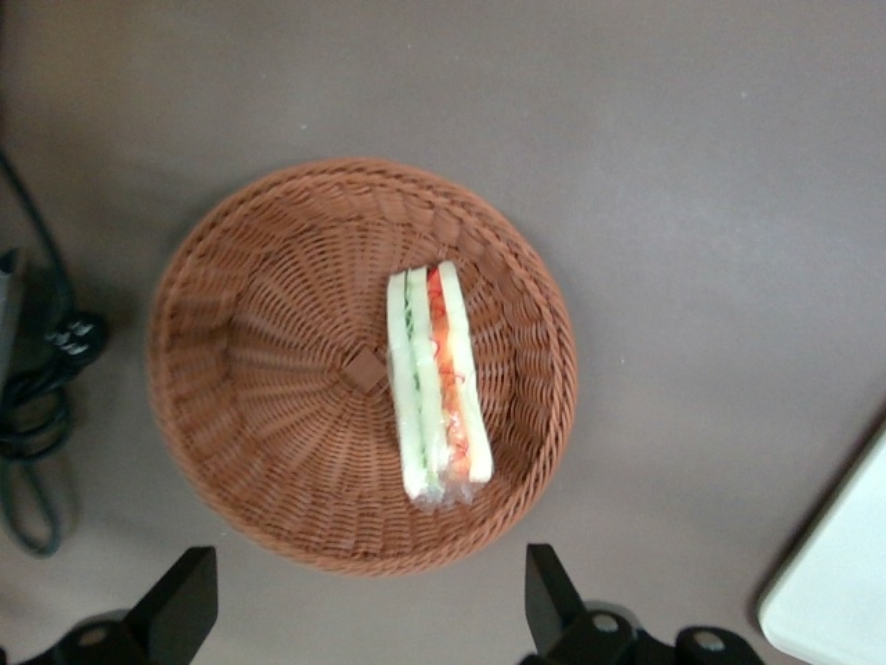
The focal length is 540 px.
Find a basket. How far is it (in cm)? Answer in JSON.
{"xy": [263, 347], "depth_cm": 39.5}
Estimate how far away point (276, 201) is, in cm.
34.5
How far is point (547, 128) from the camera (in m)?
0.365
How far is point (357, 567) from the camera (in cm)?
38.7
